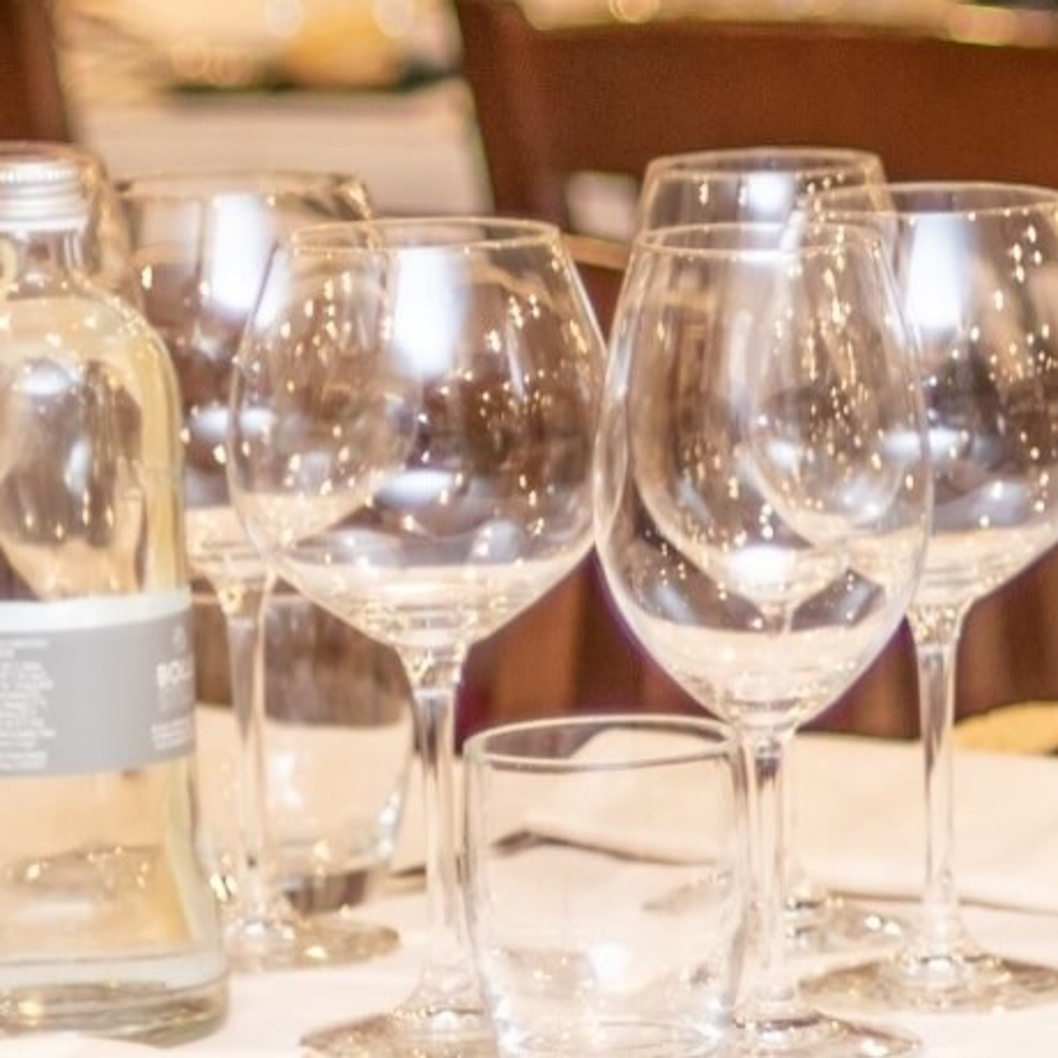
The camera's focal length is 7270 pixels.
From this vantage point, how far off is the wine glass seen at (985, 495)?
Approximately 220.9cm
